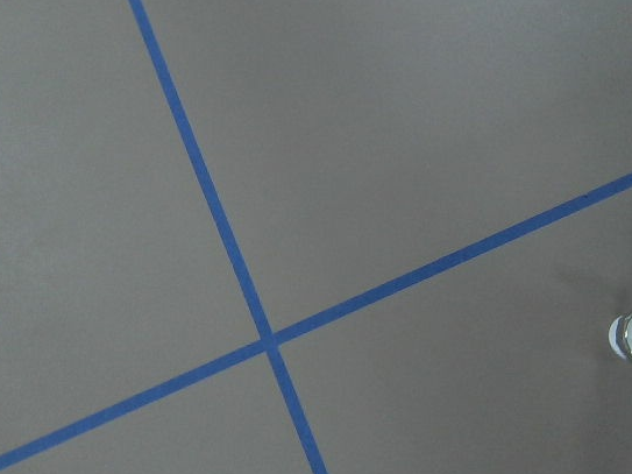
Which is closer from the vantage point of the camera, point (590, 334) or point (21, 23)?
point (590, 334)

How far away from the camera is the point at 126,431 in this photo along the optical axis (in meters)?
0.416

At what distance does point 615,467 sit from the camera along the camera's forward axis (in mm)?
381

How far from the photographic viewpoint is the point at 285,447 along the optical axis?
40.4cm

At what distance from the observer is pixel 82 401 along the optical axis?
422 millimetres

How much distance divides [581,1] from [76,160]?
441 mm

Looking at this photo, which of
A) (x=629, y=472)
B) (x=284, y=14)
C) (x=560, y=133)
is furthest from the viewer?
(x=284, y=14)

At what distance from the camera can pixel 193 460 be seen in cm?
40.8

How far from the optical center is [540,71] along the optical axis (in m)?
0.436

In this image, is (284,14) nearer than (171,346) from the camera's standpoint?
No

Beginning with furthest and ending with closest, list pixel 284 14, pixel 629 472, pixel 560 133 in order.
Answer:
pixel 284 14 > pixel 560 133 > pixel 629 472

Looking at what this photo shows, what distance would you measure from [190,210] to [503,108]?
0.266 meters

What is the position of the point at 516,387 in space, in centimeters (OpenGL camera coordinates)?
(14.9, -11.2, -39.7)

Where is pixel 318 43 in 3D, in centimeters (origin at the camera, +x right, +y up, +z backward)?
(0.2, 16.3, -45.6)

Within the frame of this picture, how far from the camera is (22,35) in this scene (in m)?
0.480

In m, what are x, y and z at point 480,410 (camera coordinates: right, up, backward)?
(0.122, -0.129, -0.396)

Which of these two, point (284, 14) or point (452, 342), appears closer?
point (452, 342)

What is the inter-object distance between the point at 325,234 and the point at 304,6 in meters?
0.199

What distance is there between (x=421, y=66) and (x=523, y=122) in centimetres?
9.4

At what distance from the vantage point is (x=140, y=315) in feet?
1.409

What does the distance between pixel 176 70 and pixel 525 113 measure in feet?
0.957

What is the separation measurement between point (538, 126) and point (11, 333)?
45.1 centimetres

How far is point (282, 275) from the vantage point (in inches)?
16.75
